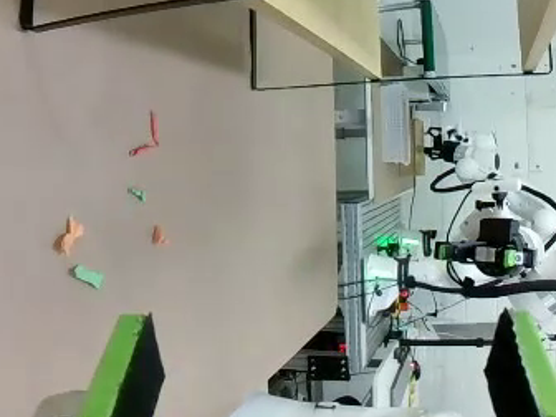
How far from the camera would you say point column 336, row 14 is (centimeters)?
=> About 47.9 centimeters from the camera.
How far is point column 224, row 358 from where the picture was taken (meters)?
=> Estimated at 0.660 meters.
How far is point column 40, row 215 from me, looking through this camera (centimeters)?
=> It's 38.6 centimeters away.
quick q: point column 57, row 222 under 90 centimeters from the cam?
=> Yes
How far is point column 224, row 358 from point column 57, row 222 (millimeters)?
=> Looks like 317 millimeters.
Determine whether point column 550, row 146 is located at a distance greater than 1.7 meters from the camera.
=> Yes
